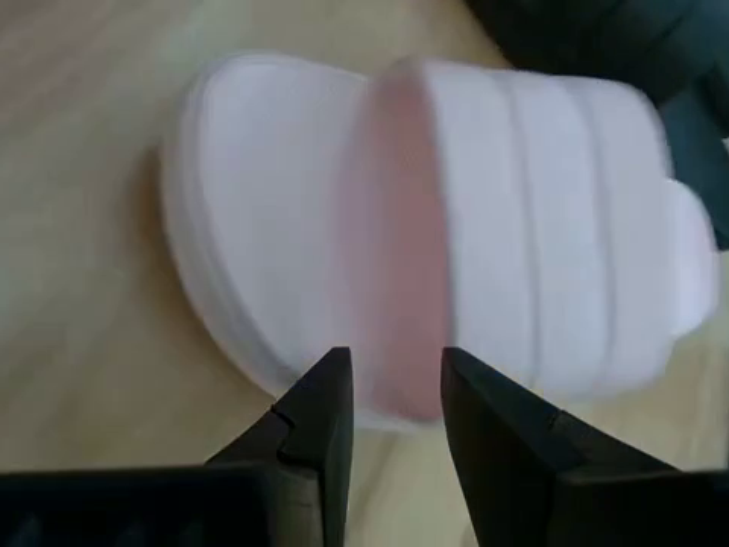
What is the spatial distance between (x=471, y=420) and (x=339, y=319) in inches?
1.51

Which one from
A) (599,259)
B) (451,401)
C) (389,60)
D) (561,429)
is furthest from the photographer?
(389,60)

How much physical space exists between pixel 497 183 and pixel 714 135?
0.795 feet

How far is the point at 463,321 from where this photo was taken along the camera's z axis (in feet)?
0.346

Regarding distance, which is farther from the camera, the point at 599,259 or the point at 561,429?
the point at 599,259

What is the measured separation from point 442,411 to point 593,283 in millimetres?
48

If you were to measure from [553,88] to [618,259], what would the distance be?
46 millimetres

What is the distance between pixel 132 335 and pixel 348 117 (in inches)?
2.75

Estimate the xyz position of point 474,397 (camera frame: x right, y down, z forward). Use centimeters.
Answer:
(1.9, 2.1, 8.4)

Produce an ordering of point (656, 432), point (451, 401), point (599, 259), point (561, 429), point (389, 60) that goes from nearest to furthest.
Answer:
1. point (561, 429)
2. point (451, 401)
3. point (599, 259)
4. point (389, 60)
5. point (656, 432)

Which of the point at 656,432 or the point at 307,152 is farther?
the point at 656,432

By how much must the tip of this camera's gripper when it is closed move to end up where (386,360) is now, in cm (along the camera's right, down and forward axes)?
(-0.3, -0.1, 0.1)

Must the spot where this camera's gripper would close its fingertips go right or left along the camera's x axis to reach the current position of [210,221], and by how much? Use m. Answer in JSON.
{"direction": "left", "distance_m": 0.040}

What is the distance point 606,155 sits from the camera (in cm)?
12.4

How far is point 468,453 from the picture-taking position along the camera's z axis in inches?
3.46

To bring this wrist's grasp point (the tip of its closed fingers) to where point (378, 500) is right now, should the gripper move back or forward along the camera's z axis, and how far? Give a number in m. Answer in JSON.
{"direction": "forward", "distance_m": 0.031}

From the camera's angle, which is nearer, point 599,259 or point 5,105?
point 5,105

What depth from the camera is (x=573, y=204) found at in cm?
11.8

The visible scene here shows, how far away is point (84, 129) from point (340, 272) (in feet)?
0.217

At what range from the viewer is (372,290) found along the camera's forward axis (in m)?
0.110

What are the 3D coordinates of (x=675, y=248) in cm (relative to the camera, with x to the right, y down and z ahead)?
(8.2, -0.7, 13.1)

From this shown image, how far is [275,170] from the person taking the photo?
0.363 ft

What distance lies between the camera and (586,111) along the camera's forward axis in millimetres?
125

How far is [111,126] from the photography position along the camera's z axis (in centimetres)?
11.2

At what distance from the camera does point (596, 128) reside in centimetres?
12.4

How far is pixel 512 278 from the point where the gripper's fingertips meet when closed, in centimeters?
3.2

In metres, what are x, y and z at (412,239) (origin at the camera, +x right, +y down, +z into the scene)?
(0.010, -0.007, 0.106)
